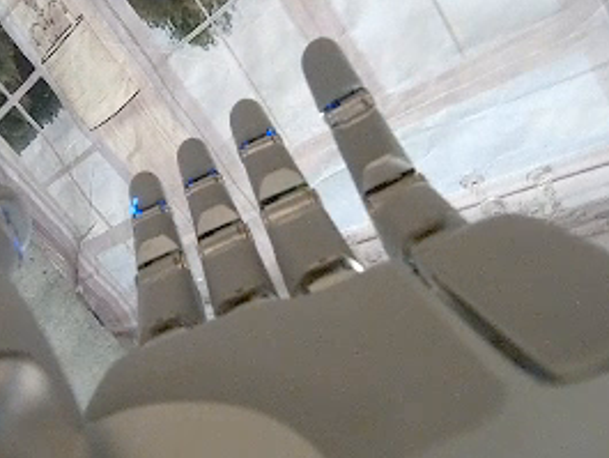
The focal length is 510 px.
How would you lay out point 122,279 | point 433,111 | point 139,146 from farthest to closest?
point 122,279 > point 139,146 > point 433,111

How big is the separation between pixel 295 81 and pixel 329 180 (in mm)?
119

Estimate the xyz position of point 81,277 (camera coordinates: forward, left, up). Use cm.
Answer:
(89.3, 41.4, -8.4)

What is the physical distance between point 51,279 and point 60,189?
0.249 metres

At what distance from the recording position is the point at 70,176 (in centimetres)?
73.7

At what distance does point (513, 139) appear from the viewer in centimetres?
52.8

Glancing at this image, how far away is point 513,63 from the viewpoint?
0.484 m

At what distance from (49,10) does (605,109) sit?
1.914 ft

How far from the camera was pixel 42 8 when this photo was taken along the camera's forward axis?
56.8 centimetres

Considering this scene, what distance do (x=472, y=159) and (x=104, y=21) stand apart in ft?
1.397

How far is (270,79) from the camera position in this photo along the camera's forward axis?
550mm

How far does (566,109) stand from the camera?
500 millimetres

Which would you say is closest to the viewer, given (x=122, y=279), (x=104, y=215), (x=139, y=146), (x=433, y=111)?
(x=433, y=111)

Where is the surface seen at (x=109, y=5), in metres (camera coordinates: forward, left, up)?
(0.544, 0.226, 0.238)

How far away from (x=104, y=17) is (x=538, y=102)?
0.454 metres

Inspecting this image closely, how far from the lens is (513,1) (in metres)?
0.454

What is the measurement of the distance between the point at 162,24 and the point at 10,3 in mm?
223

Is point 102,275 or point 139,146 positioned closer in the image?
point 139,146

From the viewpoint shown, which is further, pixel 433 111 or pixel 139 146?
pixel 139 146

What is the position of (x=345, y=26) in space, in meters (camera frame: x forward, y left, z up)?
(0.497, -0.036, 0.178)

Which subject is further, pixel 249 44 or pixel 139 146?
pixel 139 146

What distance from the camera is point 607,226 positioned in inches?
21.78

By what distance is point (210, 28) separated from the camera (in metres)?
0.533
